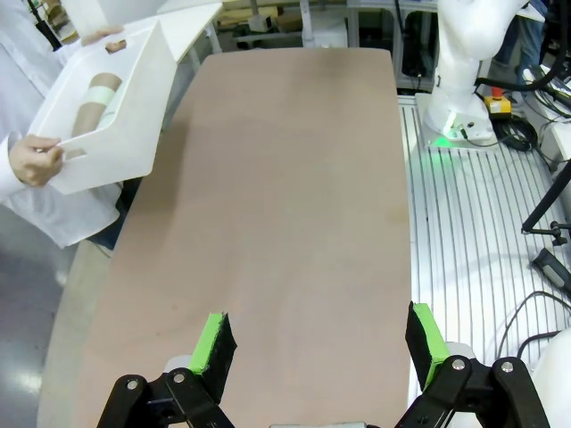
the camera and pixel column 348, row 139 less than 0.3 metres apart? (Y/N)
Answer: N
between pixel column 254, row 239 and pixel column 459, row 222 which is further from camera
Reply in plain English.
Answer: That's pixel column 459, row 222.
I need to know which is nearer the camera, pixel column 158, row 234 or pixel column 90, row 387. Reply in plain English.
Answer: Pixel column 90, row 387 is closer to the camera.
